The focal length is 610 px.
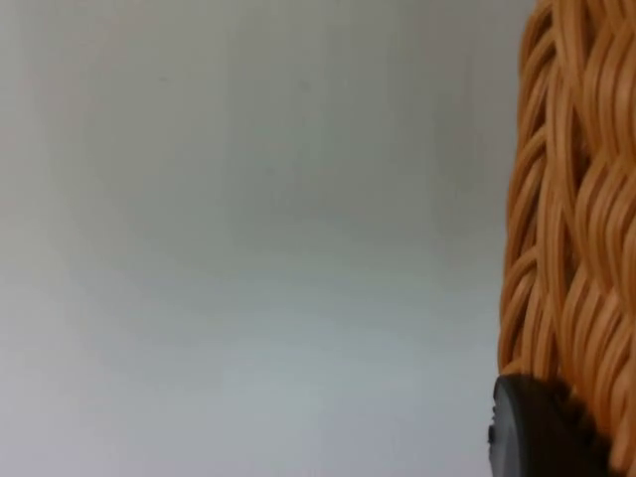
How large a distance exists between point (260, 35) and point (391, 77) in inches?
2.28

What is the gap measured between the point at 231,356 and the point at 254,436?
0.036 meters

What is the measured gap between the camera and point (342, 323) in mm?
262

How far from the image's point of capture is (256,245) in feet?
0.799

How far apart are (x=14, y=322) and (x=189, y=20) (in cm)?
12.4

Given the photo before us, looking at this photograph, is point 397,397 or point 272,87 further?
point 397,397

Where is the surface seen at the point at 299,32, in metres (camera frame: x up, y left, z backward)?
(0.085, 0.009, -0.240)

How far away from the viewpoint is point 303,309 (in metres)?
0.254

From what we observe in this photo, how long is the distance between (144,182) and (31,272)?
5.0cm

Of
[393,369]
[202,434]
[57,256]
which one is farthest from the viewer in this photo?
[393,369]

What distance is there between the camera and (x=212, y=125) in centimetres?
23.1

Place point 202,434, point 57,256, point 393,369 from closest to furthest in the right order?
point 57,256
point 202,434
point 393,369

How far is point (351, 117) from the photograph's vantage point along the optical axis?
25.2 centimetres

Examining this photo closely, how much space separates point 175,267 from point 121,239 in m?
0.022

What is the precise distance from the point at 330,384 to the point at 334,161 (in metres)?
0.095

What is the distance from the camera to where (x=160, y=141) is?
0.225 metres

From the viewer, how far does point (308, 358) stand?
25.8 cm

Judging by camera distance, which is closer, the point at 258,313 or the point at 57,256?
the point at 57,256

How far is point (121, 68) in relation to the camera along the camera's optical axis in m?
0.217

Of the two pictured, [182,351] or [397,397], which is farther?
[397,397]

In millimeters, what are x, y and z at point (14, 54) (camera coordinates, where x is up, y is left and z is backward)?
(65, 102, -204)

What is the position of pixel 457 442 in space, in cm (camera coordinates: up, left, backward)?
(-9.2, -6.5, -29.2)

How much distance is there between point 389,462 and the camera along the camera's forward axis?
0.915ft
